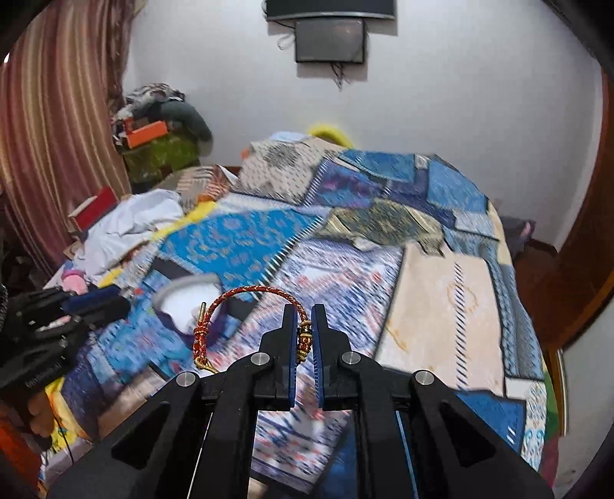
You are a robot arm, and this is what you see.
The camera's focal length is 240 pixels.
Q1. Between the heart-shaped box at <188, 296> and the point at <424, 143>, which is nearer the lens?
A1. heart-shaped box at <188, 296>

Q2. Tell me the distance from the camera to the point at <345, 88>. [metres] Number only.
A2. 1.128

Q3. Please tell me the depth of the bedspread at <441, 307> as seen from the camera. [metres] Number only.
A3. 0.258

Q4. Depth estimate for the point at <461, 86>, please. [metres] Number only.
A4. 0.855

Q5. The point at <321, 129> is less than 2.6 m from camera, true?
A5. yes

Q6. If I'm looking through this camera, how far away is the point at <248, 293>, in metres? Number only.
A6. 0.317

